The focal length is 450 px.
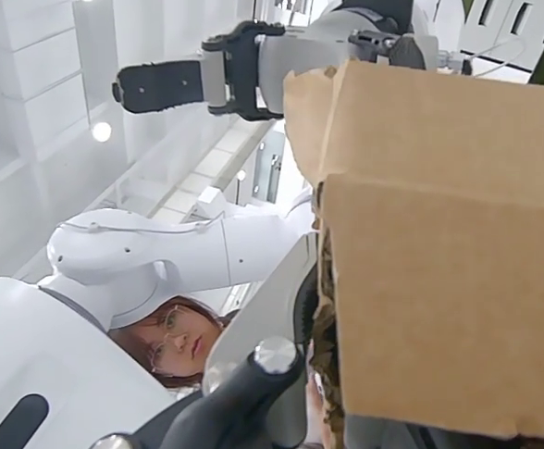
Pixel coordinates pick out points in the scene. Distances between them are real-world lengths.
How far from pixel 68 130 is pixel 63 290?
4.665 m

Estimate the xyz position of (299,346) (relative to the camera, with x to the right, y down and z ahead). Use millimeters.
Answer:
(5, 25, 90)

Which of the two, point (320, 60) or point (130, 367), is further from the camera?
point (130, 367)

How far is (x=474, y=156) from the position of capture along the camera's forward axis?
81 millimetres

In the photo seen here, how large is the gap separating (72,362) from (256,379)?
371mm

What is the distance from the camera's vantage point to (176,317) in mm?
918

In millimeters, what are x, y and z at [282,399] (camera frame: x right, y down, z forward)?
(2, 33, 83)

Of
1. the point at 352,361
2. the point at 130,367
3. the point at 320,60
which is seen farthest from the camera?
the point at 130,367

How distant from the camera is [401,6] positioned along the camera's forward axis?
0.826 ft

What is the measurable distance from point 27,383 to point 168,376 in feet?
1.896

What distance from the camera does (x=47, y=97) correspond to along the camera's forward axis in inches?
174.61

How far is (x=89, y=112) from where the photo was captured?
15.887 feet

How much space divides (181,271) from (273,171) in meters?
6.089

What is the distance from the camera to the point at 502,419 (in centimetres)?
5.7

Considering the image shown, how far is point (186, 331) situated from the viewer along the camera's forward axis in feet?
3.001

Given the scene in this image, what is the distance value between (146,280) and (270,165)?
6109mm

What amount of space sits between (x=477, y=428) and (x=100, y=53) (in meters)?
5.319

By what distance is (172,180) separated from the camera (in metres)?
6.099

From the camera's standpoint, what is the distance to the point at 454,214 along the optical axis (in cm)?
6.9

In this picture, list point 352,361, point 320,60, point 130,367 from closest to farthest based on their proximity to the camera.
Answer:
point 352,361
point 320,60
point 130,367

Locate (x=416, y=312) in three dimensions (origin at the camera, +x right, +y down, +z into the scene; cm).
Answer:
(2.1, 1.4, 6.5)

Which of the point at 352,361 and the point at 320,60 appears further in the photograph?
the point at 320,60

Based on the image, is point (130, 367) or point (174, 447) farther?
point (130, 367)
